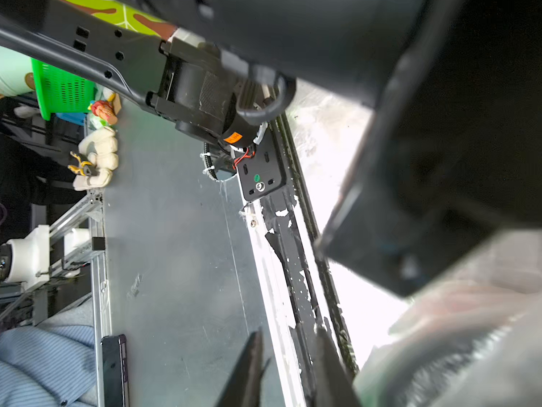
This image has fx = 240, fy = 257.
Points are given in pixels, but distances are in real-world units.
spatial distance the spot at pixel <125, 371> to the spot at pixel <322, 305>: 0.44 m
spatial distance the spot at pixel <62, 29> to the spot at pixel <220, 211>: 0.25 m
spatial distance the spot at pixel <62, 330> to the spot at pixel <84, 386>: 0.18 m
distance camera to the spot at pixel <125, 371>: 0.49 m
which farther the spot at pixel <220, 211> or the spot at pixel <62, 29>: the spot at pixel <220, 211>
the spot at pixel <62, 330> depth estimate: 0.71 m
